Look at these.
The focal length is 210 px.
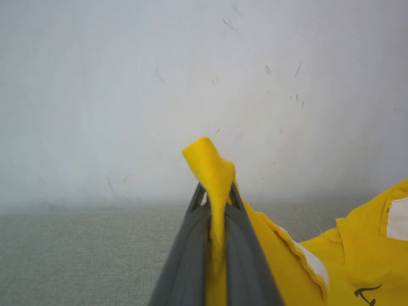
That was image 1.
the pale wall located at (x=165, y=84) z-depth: 39.6 centimeters
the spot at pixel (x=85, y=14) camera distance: 33.2 centimeters
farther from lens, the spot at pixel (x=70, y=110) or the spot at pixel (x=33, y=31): the spot at pixel (x=70, y=110)
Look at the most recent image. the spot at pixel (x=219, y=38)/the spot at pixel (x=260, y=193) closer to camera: the spot at pixel (x=219, y=38)
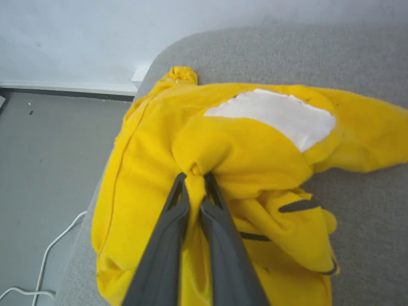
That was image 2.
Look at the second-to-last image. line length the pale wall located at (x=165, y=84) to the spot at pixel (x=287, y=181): 38.5 centimeters
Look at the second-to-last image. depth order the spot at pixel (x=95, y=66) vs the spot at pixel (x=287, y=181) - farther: the spot at pixel (x=287, y=181)
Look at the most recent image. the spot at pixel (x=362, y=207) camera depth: 16.3 centimeters
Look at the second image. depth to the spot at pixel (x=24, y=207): 81.0 centimeters
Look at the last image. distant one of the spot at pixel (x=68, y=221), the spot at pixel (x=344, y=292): the spot at pixel (x=68, y=221)
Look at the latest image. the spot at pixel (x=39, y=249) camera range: 71.2 centimeters
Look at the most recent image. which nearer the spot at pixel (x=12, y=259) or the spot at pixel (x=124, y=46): the spot at pixel (x=124, y=46)
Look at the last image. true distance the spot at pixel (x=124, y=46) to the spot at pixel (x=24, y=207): 75.2 centimeters
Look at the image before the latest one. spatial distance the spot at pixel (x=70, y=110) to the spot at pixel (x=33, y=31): 13.6 centimeters
